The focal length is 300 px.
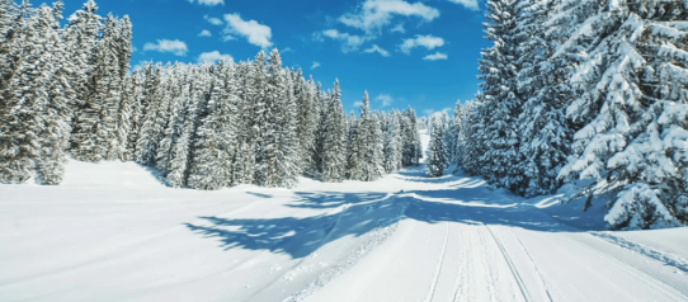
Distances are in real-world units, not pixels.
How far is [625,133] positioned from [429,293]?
28.3ft

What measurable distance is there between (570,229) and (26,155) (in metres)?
33.7

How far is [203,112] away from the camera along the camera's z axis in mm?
34065

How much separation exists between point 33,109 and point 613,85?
112 feet

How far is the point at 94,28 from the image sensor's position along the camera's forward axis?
3894cm

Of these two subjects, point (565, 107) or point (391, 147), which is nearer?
point (565, 107)

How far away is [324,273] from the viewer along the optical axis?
5.95m

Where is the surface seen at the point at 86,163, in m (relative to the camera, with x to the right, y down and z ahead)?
(-27.28, 1.31, 32.74)

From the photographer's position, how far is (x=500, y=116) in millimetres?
22210

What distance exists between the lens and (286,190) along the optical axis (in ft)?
106

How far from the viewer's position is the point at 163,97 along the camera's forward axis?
42764mm

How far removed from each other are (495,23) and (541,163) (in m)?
11.9

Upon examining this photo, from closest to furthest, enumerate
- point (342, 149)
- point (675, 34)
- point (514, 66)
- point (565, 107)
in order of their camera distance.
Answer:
point (675, 34)
point (565, 107)
point (514, 66)
point (342, 149)

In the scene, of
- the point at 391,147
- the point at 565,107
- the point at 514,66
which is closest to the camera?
the point at 565,107

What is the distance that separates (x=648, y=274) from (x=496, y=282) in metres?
2.65

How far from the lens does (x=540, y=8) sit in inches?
815

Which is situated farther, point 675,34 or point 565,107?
point 565,107

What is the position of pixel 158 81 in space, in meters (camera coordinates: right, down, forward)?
(-27.20, -10.09, 45.04)

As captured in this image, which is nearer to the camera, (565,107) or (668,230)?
(668,230)

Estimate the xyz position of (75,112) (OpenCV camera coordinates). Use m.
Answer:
(-29.27, -4.20, 33.75)

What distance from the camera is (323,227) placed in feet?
43.0

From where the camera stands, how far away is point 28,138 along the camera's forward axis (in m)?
22.8

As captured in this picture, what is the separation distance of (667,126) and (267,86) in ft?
117
